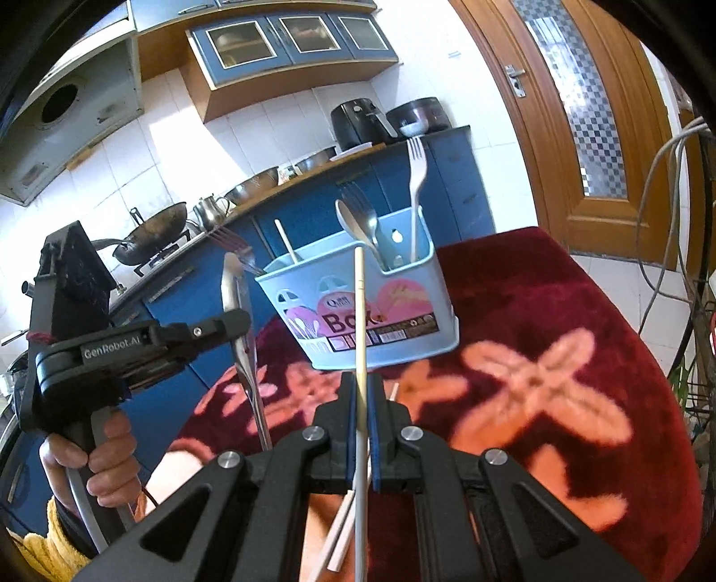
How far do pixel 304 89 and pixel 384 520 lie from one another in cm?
170.7

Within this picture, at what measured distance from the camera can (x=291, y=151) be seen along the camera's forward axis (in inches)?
46.99

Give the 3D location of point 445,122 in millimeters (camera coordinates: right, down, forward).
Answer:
(467, -1010, 1165)

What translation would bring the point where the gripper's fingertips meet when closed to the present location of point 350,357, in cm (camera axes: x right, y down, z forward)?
(-1.0, 1.6, 18.3)

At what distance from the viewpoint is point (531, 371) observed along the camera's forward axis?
0.200 meters

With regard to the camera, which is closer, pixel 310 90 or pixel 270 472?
pixel 270 472

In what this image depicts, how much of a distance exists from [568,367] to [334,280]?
230 millimetres

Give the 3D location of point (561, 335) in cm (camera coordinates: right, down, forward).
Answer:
(19.8, 2.4, 21.5)

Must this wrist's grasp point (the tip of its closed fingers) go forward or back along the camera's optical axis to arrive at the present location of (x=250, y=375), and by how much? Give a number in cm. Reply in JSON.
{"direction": "forward", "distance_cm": 4.5}

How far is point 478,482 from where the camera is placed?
0.061m

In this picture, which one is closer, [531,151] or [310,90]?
[531,151]

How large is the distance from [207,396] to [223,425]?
0.333 ft

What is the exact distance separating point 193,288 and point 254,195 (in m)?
0.382

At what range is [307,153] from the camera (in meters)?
1.243

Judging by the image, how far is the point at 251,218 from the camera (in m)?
0.691

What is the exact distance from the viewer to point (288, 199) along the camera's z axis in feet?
2.440

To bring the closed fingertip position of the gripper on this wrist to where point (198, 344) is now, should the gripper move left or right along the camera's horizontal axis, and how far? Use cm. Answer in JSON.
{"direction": "left", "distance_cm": 10.5}

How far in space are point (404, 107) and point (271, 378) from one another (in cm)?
140.8

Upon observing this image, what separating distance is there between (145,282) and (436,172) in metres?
1.187

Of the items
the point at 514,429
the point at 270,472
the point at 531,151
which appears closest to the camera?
the point at 270,472

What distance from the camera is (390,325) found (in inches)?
10.76

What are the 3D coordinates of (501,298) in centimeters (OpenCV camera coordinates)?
(17.5, -1.6, 30.5)

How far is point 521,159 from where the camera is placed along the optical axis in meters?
1.086

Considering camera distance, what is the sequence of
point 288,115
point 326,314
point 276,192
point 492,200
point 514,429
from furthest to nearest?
1. point 492,200
2. point 288,115
3. point 276,192
4. point 326,314
5. point 514,429

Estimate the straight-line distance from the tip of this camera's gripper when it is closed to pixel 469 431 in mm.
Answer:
110

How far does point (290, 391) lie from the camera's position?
1.046 feet
